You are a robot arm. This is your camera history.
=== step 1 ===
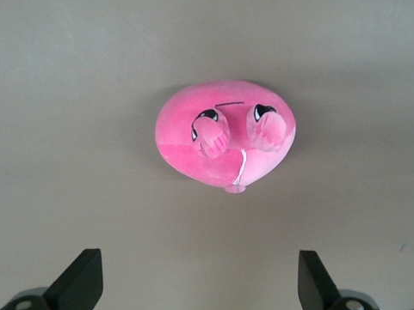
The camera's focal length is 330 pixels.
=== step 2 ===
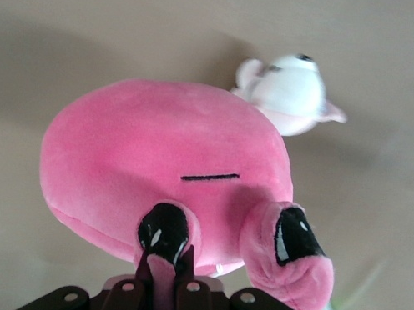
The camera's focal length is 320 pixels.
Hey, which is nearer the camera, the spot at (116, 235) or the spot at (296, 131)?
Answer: The spot at (116, 235).
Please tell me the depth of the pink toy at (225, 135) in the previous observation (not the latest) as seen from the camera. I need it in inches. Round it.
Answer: 13 inches.
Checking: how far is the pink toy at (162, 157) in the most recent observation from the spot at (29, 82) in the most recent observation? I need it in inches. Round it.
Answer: 17 inches.
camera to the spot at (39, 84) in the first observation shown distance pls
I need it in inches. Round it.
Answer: 20 inches.
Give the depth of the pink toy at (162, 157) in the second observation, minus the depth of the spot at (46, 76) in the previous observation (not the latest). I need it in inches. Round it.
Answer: -13 inches.
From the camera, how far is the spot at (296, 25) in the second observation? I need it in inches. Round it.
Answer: 21 inches.
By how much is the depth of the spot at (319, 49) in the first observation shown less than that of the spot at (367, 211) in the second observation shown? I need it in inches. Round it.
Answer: 12 inches.
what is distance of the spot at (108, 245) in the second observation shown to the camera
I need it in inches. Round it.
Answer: 7 inches.
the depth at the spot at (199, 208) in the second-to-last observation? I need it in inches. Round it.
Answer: 22 inches.
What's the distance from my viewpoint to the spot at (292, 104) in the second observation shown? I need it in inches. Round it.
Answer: 17 inches.
